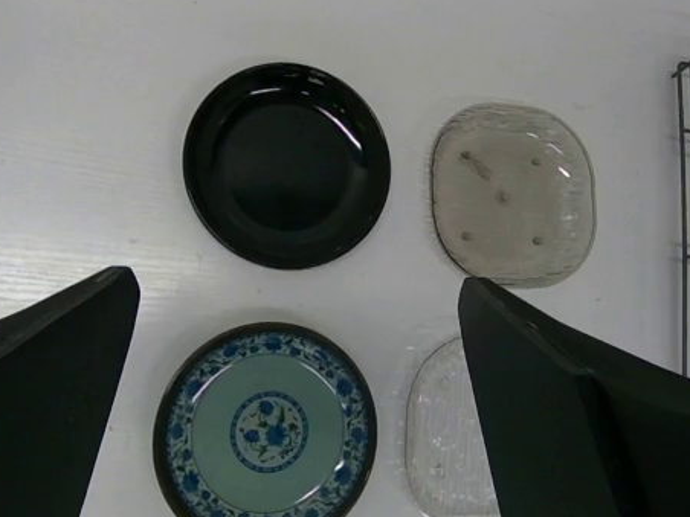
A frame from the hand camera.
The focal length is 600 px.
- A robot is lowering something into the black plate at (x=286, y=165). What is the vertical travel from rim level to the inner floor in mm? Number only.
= 14
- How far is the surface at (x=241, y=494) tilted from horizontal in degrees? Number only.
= 3
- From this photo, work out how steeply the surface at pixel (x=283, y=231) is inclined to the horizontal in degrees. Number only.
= 20
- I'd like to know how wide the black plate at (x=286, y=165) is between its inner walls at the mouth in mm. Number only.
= 134
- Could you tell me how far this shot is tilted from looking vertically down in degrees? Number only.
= 17
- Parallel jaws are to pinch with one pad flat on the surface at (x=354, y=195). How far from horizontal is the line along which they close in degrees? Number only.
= 68
